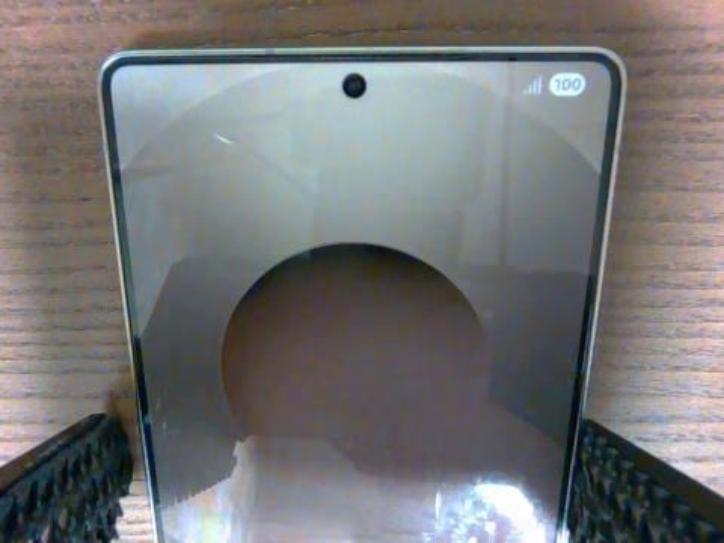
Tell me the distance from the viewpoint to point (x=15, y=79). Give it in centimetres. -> Roughly 7.9 centimetres from the viewpoint.
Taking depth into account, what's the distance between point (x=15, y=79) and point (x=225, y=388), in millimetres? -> Best guess: 63 millimetres.
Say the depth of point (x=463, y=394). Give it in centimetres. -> That's 8.7 centimetres.
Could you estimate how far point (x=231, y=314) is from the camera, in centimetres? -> I'd estimate 8.2 centimetres.
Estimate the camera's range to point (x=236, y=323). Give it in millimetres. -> Its depth is about 83 millimetres.
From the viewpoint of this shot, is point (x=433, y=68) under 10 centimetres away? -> Yes.
